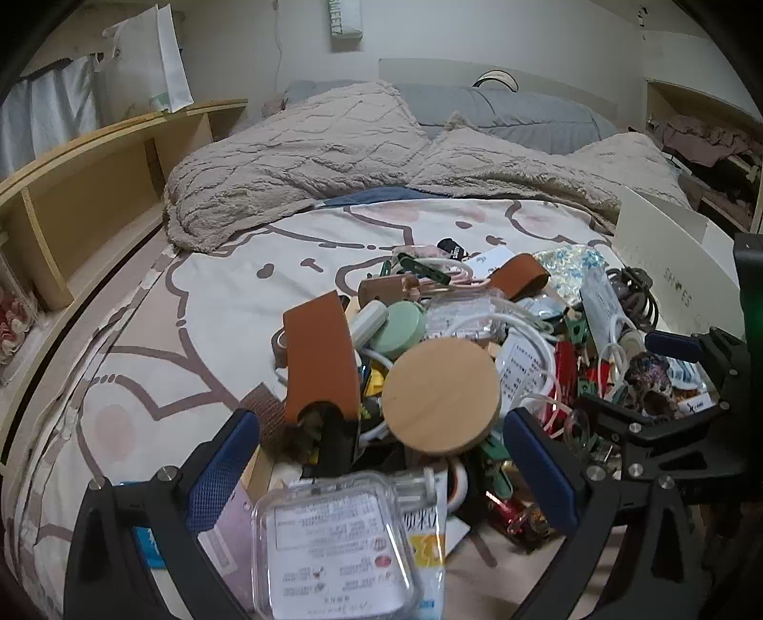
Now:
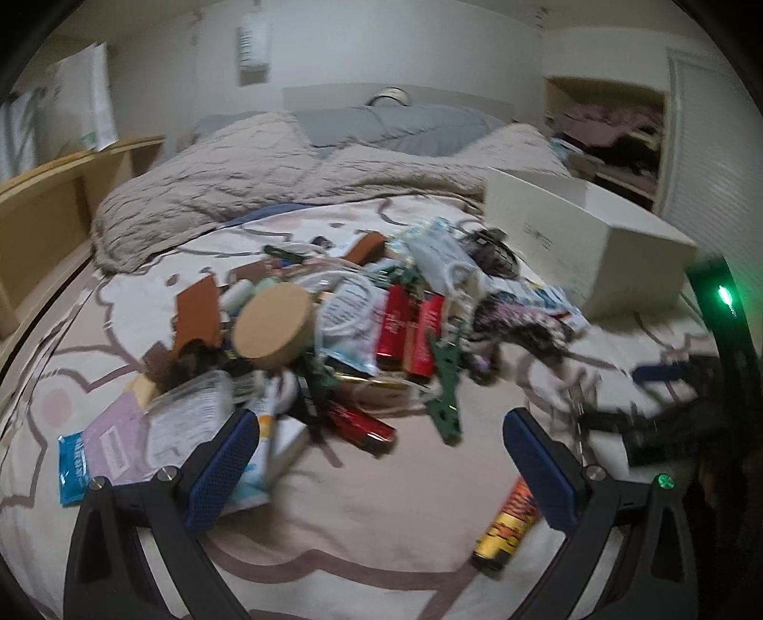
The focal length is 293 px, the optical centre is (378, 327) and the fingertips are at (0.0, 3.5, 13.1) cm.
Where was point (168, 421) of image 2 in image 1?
[297, 527]
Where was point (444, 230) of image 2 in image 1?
[600, 267]
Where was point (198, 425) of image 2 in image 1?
[351, 551]
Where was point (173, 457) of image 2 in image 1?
[320, 591]
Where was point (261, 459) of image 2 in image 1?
[439, 594]
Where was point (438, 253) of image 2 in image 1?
[603, 302]
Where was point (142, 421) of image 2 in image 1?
[256, 517]
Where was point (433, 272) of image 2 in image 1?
[599, 328]
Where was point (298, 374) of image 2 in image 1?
[467, 464]
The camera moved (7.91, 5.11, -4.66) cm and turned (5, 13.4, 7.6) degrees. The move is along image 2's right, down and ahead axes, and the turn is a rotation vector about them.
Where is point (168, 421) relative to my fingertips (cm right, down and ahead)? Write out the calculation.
Same point in image 1: (297, 527)
Lens distortion: too large to triangulate
Estimated depth ≈ 13.2 cm
Right of the camera ≈ -12.3 cm
Down from the camera ≈ 5.5 cm
Offset = (right, down, depth) - fingertips = (-12.3, 5.5, 13.2) - (0.0, 3.5, 13.1) = (-12.3, 2.0, 0.1) cm
Would closing now pinch that exact spot? no
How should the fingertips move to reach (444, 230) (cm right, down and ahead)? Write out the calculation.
Same point in image 1: (600, 267)
Lens distortion: too large to triangulate
Estimated depth ≈ 32.4 cm
Right of the camera ≈ 7.7 cm
Down from the camera ≈ -11.4 cm
Offset = (right, down, depth) - fingertips = (7.7, -11.4, 32.4) - (0.0, 3.5, 13.1) = (7.7, -14.9, 19.3) cm
Would closing now pinch that exact spot? no
